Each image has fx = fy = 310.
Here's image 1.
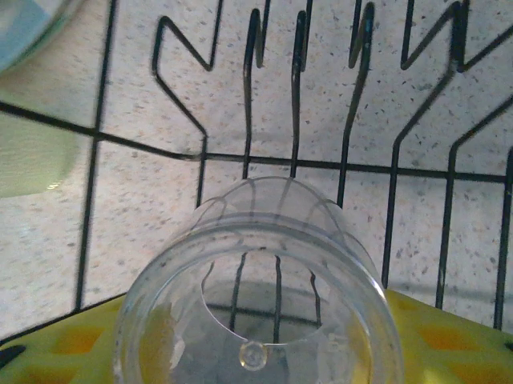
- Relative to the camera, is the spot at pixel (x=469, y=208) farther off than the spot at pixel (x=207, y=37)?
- No
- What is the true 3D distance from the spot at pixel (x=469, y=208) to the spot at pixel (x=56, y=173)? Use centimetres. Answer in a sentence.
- It comes to 26 centimetres.
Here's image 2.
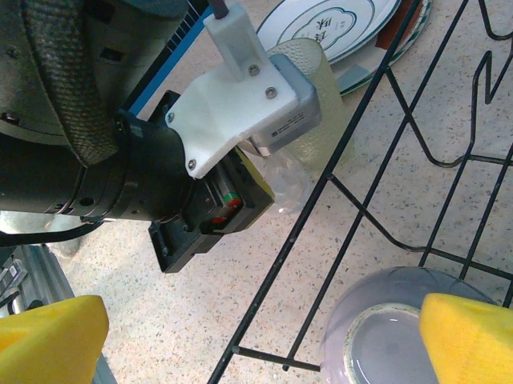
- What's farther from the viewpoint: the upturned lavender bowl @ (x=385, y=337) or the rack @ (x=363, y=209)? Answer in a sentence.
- The rack lies farther out.
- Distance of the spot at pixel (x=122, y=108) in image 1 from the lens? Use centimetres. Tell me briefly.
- 21 centimetres from the camera.
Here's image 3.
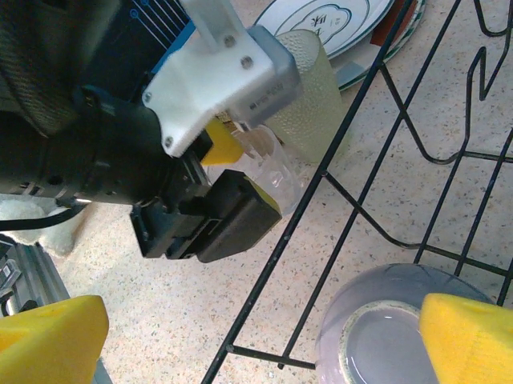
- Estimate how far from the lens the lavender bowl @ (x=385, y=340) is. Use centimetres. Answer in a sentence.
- It's 15 centimetres away.
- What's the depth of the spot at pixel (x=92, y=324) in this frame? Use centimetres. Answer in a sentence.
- It's roughly 9 centimetres from the lens.
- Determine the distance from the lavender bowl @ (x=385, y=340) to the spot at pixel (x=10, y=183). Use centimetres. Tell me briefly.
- About 18 centimetres, straight-line.
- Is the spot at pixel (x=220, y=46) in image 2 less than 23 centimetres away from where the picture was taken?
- Yes
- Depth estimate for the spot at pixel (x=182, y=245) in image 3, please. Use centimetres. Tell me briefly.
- Maybe 18 centimetres.
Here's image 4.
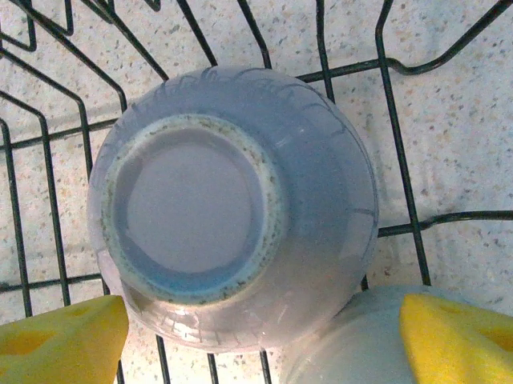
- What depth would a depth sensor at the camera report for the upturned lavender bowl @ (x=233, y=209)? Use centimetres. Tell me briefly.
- 8 centimetres from the camera.
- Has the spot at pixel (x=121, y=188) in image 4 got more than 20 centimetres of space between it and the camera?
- No
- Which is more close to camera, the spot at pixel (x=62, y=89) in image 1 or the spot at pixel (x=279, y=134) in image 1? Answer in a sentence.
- The spot at pixel (x=279, y=134) in image 1 is in front.
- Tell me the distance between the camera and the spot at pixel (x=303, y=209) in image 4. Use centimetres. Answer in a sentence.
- It's roughly 8 centimetres from the lens.
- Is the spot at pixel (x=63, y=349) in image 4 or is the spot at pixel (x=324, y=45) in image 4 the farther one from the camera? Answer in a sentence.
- I'd go with the spot at pixel (x=324, y=45) in image 4.
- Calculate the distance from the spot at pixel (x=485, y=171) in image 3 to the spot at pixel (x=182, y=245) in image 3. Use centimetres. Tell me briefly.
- Around 24 centimetres.
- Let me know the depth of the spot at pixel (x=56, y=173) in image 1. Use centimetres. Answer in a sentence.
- I'd say 21 centimetres.
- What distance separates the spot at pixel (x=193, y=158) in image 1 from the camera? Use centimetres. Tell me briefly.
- 20 centimetres from the camera.
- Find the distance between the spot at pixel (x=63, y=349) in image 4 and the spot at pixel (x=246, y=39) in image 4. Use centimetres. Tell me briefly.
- Around 17 centimetres, point to point.
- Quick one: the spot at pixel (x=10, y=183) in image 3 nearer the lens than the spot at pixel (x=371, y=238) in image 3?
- Yes
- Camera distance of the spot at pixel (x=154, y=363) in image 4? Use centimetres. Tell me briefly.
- About 18 centimetres from the camera.
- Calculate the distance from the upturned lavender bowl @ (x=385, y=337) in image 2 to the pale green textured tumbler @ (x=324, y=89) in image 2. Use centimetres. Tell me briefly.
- 18 centimetres or so.
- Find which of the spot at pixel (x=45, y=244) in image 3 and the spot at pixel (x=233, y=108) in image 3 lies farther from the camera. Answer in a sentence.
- The spot at pixel (x=45, y=244) in image 3 is further.
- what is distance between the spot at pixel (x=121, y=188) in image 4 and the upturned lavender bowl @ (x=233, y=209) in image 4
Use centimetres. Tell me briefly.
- Approximately 3 centimetres.
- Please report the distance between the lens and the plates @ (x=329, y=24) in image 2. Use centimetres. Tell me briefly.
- Close to 41 centimetres.
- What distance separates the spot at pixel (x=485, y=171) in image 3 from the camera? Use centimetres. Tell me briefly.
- About 25 centimetres.
